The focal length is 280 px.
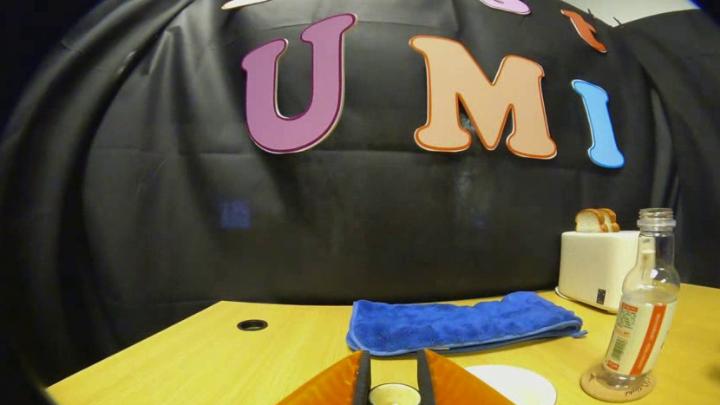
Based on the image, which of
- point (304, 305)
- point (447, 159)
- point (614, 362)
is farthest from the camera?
point (304, 305)

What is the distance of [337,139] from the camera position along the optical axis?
49.7cm

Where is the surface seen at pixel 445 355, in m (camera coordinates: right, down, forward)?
(0.097, 0.205, 0.276)

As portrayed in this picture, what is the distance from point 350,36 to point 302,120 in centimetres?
24.9

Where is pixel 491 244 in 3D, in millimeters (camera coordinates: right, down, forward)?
(254, 89, 499)

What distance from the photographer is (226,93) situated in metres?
0.52

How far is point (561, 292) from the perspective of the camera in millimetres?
449

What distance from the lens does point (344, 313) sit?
47.8cm

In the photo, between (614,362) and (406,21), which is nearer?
(614,362)

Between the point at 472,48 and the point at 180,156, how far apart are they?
66.8 cm

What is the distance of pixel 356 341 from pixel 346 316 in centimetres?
15.8

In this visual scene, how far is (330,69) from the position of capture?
40.6 cm

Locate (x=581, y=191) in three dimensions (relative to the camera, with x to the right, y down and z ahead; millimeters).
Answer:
(492, -46, 488)

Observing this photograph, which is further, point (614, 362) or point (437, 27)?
point (437, 27)

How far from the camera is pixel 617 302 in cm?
27.7

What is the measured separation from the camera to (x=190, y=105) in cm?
49.9

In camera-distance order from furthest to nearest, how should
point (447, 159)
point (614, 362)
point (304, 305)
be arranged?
point (304, 305) > point (447, 159) > point (614, 362)

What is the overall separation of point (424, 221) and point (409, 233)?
38 mm

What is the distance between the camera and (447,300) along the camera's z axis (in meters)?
0.51

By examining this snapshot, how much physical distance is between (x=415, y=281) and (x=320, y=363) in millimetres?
289

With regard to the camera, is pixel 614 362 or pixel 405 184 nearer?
pixel 614 362

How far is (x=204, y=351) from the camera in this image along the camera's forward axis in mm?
273

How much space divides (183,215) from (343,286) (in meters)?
0.37
